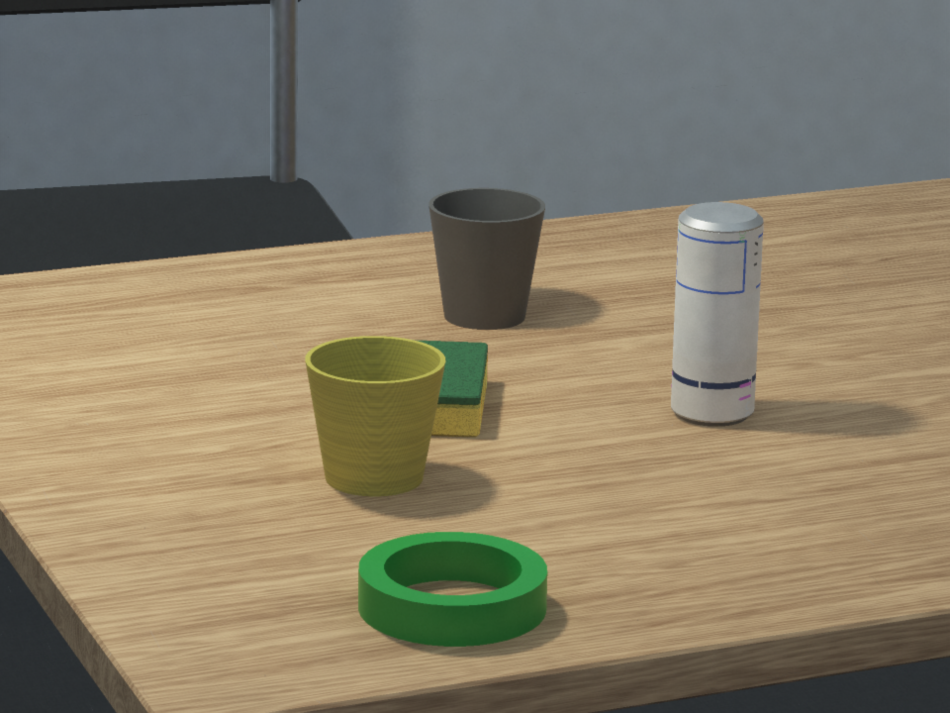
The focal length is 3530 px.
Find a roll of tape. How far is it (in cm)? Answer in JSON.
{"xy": [452, 612], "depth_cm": 189.3}
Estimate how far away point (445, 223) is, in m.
2.37
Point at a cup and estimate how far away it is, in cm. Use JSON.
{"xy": [486, 254], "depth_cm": 236.4}
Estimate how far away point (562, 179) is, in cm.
468.9
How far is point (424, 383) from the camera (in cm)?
207.8
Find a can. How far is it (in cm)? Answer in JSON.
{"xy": [716, 313], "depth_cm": 219.5}
